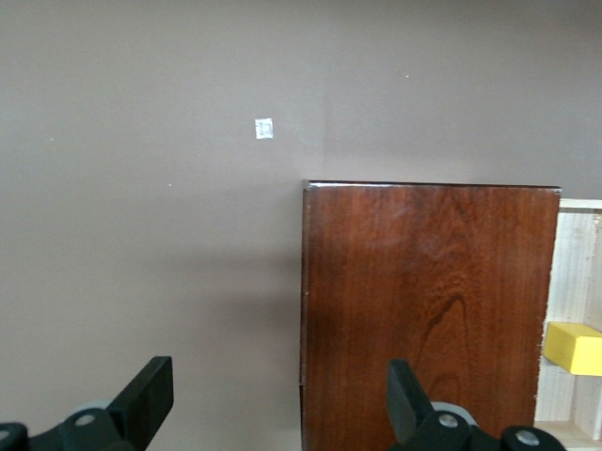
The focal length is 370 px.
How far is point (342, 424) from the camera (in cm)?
38.8
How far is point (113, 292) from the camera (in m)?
0.567
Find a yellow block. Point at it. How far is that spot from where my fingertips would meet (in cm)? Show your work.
Where the fingertips would meet: pixel (281, 367), depth ≈ 16.4 cm
Yellow block: pixel (574, 345), depth ≈ 44.5 cm
Forward = object depth - fingertip depth = 44.5 - 16.4 = 28.1 cm
Right of the fingertips ≈ 34.4 cm
Down from the fingertips ≈ 8.1 cm
Straight-line distance = sqrt(forward^2 + right^2 + down^2) = sqrt(28.1^2 + 34.4^2 + 8.1^2) = 45.2 cm
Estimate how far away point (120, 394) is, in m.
0.120
